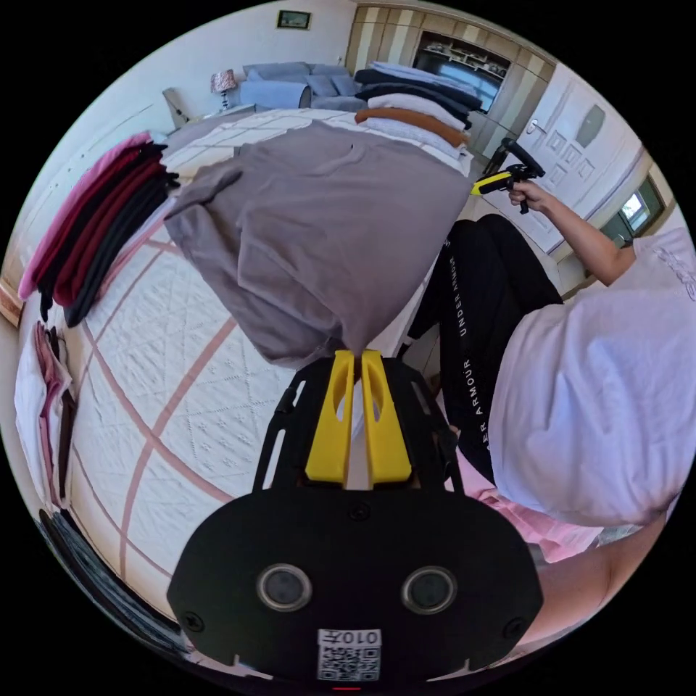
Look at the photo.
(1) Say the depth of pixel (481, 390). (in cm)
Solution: Approx. 28.8 centimeters
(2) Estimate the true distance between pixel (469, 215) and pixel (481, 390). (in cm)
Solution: Approx. 183.8 centimeters
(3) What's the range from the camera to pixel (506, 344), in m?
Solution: Approx. 0.285 meters
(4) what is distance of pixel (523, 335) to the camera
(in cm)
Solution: Approx. 25.7 centimeters
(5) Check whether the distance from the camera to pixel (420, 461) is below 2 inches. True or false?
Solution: False
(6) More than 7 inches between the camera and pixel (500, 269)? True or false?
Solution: True
